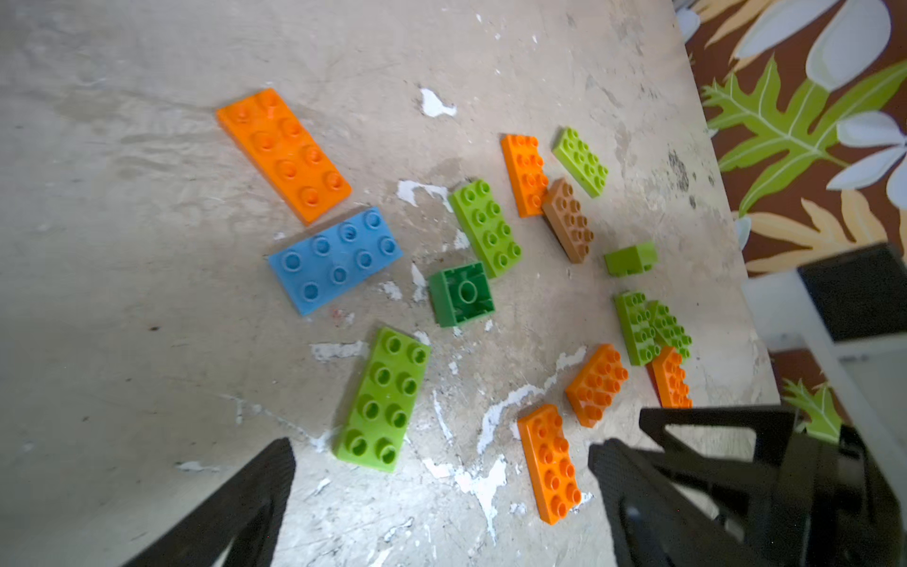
In what sideways direction, relative to this photo, does the orange brick at x=549, y=464 have to be moved to line up with the gripper? -> left
is the blue brick at x=337, y=260 down or up from the orange brick at x=549, y=464 in the frame -> up
If the robot picked up the lime green brick at x=382, y=399, which way would it have to carry it in the image to reach the dark green square, down or up? -> up
Determine whether the gripper fingers lie to the left or right of the blue brick at x=337, y=260 in image coordinates. -> right
Which direction, right or left, gets the blue brick at x=337, y=260 over to the tan brick at x=569, y=220? -> right
